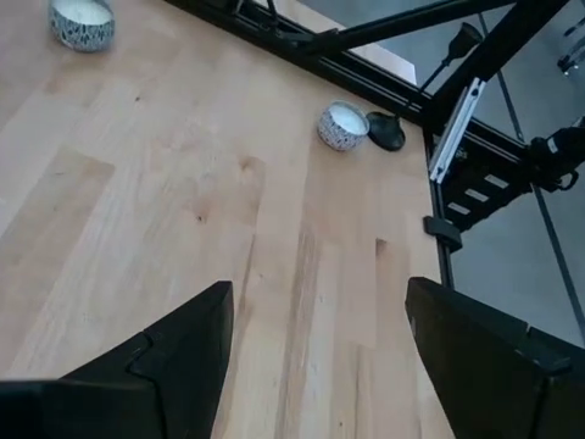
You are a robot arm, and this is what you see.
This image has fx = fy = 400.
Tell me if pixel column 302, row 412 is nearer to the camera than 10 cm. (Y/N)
N

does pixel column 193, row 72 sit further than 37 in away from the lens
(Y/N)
N

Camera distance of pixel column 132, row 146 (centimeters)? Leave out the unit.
37.3

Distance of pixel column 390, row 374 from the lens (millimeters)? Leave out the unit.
367

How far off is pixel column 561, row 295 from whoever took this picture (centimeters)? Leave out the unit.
206.9

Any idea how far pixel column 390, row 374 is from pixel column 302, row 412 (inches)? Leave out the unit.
3.9

